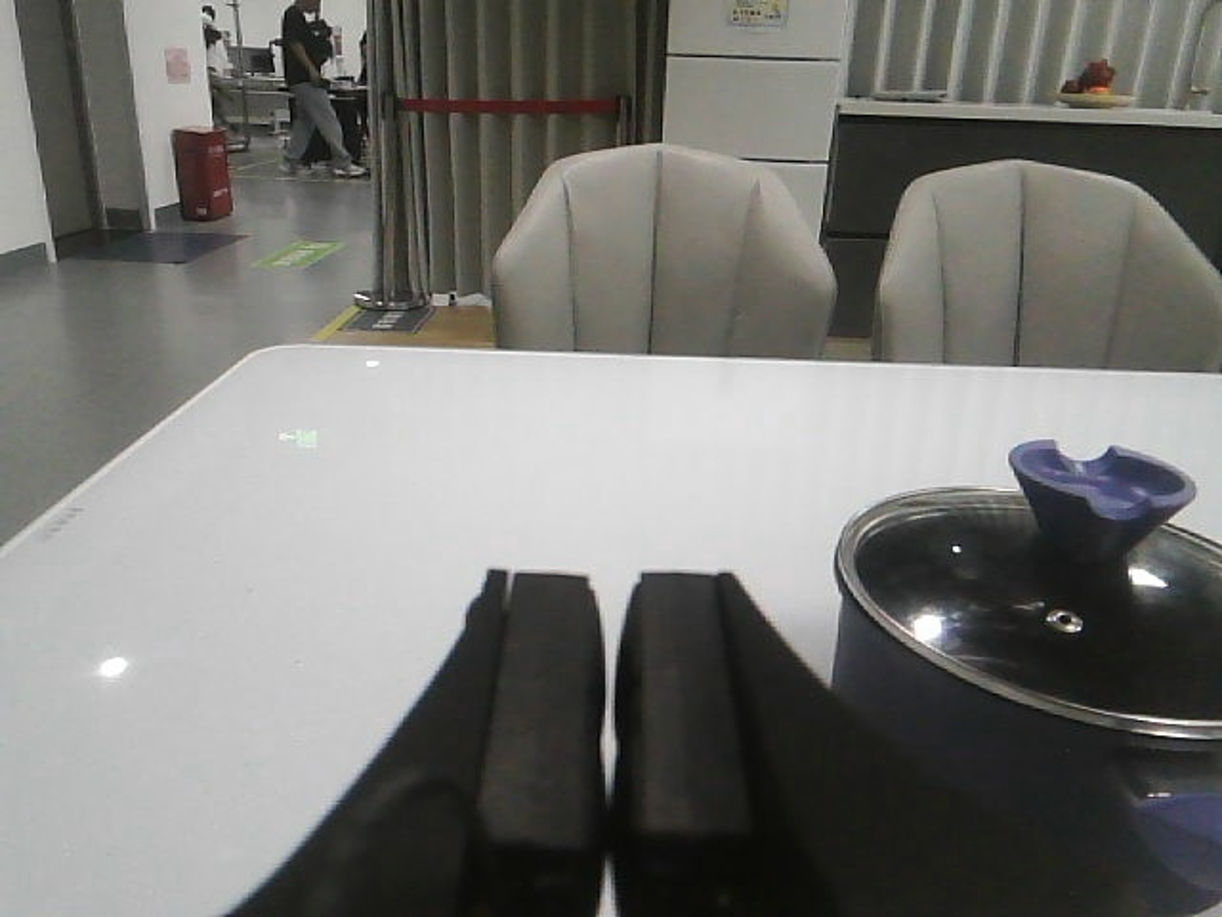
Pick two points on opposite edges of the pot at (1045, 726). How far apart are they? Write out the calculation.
Real span ≈ 13.1 cm
Opposite edges: (1027, 444), (1027, 822)
Span in the image = 822 − 444 = 378 px
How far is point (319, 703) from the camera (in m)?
0.42
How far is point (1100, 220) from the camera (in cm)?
132.9
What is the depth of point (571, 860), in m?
0.07
